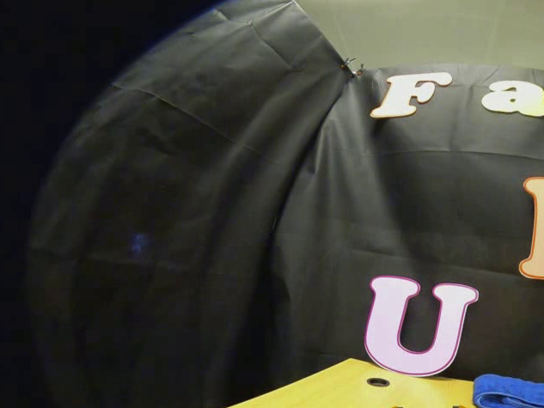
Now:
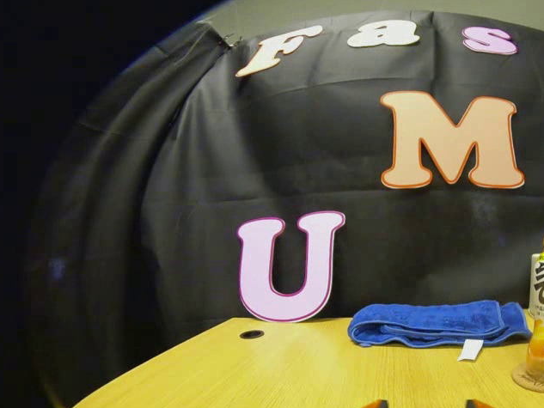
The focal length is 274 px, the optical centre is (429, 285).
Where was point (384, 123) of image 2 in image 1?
[524, 209]
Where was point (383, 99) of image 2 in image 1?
[526, 183]
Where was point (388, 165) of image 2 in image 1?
[526, 254]
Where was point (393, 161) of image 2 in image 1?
[531, 251]
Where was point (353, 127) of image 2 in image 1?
[494, 206]
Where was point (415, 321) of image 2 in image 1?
[529, 396]
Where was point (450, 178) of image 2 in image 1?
out of view
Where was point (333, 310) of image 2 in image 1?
[452, 371]
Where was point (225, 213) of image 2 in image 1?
[361, 262]
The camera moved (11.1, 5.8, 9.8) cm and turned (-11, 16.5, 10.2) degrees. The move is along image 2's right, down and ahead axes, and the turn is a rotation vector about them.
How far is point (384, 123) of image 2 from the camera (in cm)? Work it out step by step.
In image 1: (524, 209)
Lens distortion: too large to triangulate
Depth by eye ≈ 55.4 cm
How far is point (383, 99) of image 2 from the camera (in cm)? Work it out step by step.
In image 1: (526, 183)
Lens distortion: too large to triangulate
Depth by eye ≈ 53.4 cm
